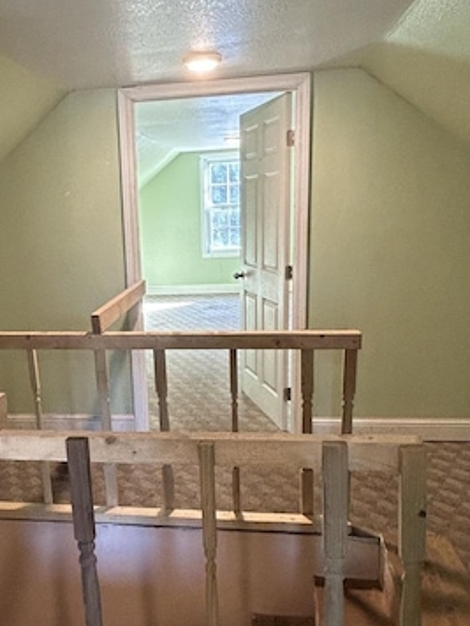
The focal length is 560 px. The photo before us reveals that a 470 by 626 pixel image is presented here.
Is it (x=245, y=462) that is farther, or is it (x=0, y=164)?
(x=0, y=164)

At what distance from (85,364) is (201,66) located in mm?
1877

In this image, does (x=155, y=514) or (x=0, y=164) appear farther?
(x=0, y=164)

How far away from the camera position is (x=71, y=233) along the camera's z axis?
3.44 m

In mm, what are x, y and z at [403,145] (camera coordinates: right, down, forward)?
(868, -899, 3381)

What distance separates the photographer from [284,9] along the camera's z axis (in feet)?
7.18

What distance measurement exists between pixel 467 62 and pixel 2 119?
2.14 m

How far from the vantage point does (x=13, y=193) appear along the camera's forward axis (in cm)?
338

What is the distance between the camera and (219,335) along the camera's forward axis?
7.77 ft

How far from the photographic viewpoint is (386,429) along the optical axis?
359 centimetres

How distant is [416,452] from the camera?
3.98 feet

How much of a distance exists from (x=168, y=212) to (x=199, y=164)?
82cm

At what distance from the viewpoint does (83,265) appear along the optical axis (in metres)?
3.47

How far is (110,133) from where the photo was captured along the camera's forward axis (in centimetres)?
334

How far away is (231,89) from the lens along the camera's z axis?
3.34 m

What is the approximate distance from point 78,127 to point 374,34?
65.4 inches

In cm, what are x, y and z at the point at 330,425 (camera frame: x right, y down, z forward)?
(54, 71, 358)

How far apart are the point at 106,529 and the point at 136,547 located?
158 mm

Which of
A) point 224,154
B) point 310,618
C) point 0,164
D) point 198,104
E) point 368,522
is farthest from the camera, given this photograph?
point 224,154

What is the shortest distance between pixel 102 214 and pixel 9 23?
1510 millimetres

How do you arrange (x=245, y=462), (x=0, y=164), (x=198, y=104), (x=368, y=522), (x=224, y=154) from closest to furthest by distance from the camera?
(x=245, y=462) < (x=368, y=522) < (x=0, y=164) < (x=198, y=104) < (x=224, y=154)

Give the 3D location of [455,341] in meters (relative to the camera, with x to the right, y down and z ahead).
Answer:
(1.22, 0.18, 3.55)

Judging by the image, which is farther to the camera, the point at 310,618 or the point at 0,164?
the point at 0,164
